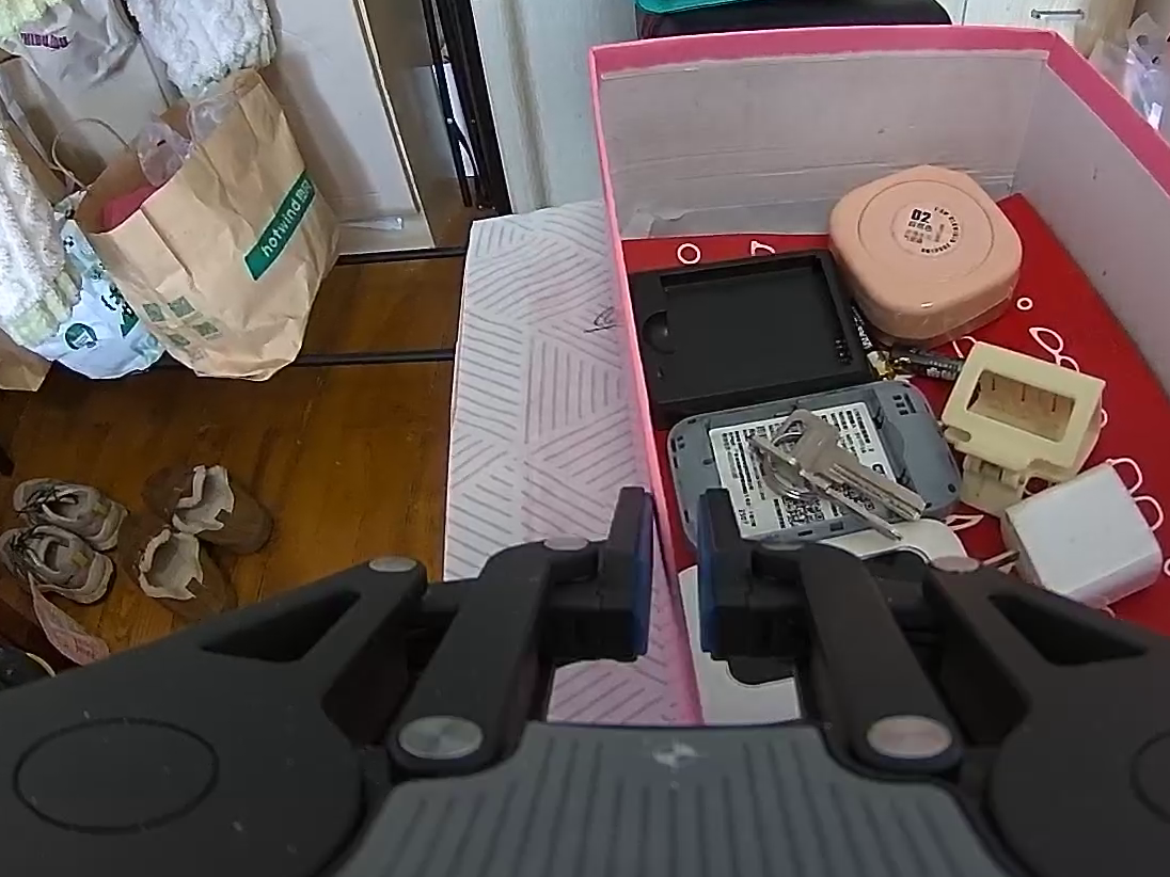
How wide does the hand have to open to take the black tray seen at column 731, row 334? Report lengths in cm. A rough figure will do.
It measures about 8 cm.
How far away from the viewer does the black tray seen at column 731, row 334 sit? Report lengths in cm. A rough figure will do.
Around 30 cm.
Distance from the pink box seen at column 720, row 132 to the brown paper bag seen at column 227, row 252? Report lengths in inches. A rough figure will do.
About 31 in.
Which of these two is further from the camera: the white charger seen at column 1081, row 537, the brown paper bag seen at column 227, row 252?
the brown paper bag
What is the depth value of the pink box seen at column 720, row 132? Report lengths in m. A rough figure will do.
0.32 m or so.
